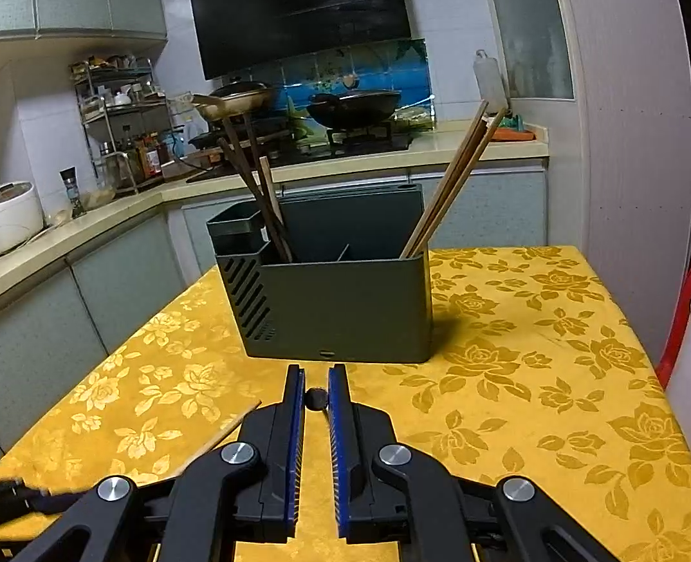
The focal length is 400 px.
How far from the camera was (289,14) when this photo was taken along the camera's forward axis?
124.4 cm

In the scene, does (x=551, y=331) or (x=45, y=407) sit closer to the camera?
(x=551, y=331)

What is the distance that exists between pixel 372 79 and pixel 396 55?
0.143m

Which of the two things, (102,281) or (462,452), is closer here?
(462,452)

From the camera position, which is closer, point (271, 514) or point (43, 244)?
point (271, 514)

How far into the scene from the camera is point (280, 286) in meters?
0.387

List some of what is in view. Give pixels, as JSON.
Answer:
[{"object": "dark chopstick", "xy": [317, 398]}]

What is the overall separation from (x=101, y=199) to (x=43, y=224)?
0.264 m

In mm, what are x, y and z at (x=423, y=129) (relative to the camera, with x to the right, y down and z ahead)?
(315, -598, 1479)

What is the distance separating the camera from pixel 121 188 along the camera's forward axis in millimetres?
1333

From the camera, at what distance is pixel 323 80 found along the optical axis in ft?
4.790

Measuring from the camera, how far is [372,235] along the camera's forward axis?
386mm

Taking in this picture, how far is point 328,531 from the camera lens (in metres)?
0.230

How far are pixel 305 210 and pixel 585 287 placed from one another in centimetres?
37.4

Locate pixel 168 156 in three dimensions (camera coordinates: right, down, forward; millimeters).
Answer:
(-747, -534, 1516)

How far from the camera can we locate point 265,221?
1.263 feet

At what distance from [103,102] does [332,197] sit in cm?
133.2

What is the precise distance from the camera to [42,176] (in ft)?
3.475
